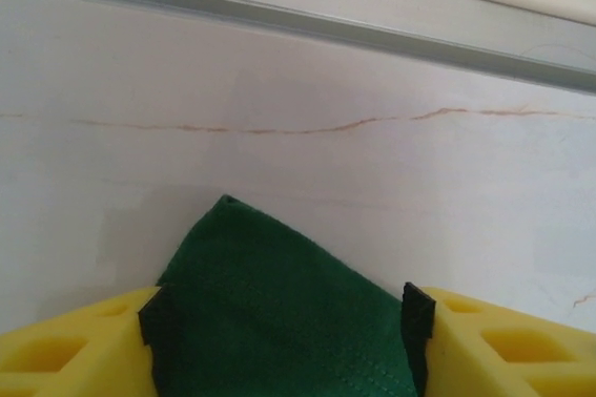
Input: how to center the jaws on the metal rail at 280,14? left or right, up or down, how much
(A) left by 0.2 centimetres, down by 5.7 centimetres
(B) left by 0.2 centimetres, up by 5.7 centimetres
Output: B
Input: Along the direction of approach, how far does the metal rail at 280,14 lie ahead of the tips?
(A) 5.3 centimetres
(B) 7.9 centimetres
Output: A
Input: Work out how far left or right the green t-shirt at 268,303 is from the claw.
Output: left by 0.4 centimetres
